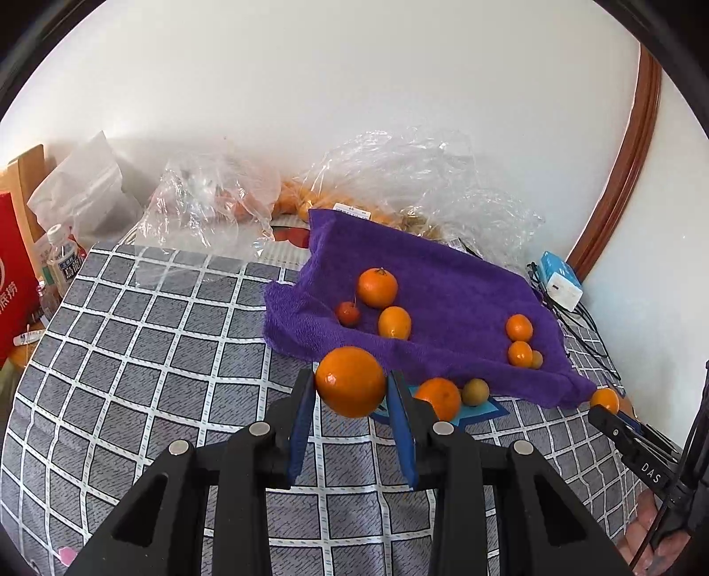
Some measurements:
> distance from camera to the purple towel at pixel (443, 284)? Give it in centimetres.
35.8 centimetres, roughly.
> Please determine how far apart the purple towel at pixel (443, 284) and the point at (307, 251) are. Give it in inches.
Just about 7.4 inches.
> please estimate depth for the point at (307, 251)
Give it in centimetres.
Close to 34.3 centimetres.
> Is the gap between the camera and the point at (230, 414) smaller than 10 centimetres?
No
